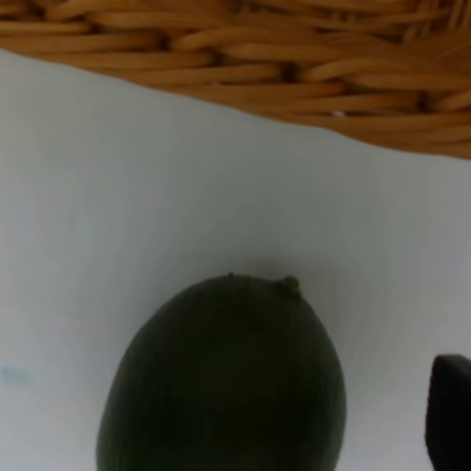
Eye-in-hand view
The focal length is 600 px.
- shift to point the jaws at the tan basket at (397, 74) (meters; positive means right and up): (0.06, 0.05)
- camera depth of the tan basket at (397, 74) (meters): 0.16
